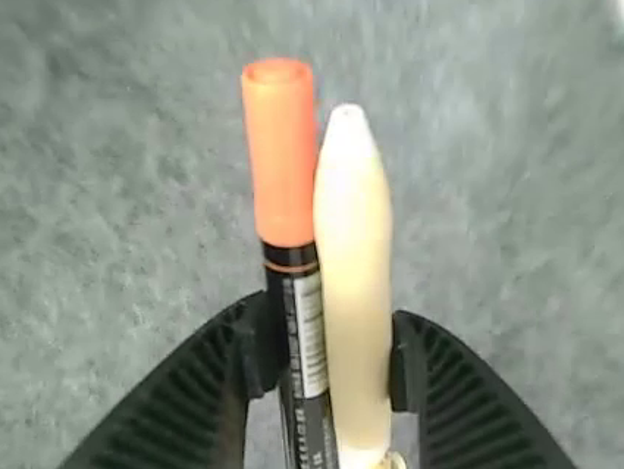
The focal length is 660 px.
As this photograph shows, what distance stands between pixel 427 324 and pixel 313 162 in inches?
1.53

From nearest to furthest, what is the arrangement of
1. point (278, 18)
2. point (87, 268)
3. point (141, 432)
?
1. point (141, 432)
2. point (278, 18)
3. point (87, 268)

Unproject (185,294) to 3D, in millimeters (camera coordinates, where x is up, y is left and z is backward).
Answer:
(-22, 47, -252)

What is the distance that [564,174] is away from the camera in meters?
0.232

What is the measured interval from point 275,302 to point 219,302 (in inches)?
5.24

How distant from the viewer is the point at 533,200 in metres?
0.236

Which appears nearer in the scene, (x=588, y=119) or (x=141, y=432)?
(x=141, y=432)

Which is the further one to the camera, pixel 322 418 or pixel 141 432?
pixel 322 418

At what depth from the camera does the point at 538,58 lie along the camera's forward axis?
218 millimetres

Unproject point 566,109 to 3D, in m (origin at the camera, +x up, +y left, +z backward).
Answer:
(0.044, -0.089, -0.224)

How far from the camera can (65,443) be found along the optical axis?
27.4 centimetres

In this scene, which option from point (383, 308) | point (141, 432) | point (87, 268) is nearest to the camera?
point (141, 432)

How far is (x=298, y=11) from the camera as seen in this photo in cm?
21.6

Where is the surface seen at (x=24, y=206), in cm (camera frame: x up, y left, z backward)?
(1.0, 10.0, -24.2)

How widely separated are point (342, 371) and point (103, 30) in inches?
5.96

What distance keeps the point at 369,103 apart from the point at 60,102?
0.337 ft

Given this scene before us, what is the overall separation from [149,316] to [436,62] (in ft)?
0.460

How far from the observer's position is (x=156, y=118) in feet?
0.755

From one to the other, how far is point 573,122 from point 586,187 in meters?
0.025

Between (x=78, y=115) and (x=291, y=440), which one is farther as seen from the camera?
(x=78, y=115)

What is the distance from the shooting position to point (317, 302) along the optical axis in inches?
4.78

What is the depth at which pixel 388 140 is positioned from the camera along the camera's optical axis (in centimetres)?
23.0

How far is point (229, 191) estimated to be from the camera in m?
0.238
